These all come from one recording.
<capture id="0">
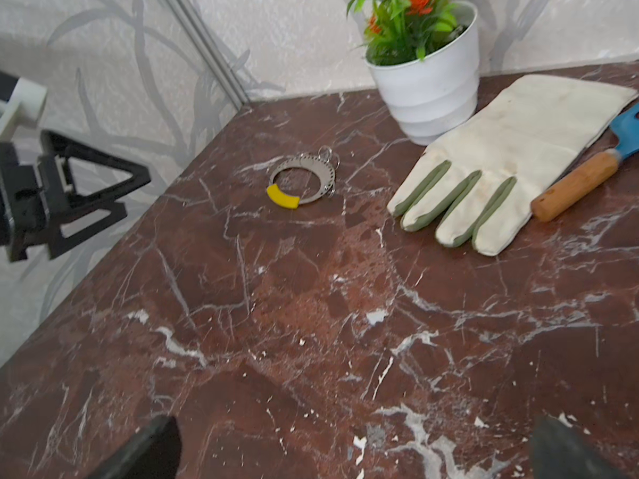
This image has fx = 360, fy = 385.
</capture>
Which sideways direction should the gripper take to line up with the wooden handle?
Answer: Right
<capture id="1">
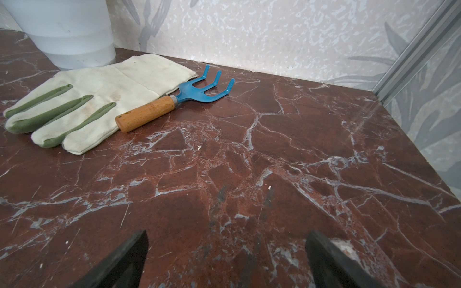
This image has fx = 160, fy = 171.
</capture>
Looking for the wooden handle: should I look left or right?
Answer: Left
